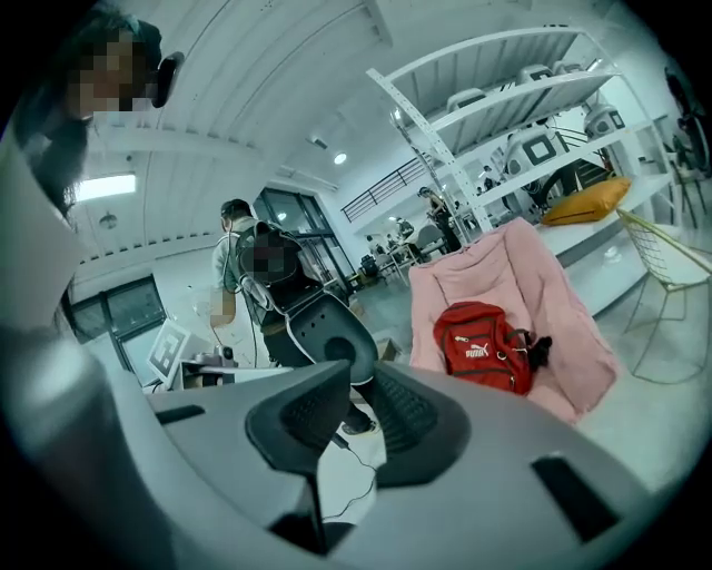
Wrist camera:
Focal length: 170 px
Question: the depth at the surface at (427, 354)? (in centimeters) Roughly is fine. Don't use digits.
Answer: fifty-nine centimetres

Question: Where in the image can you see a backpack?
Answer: (481, 347)

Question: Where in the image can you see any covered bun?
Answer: can't see any covered bun

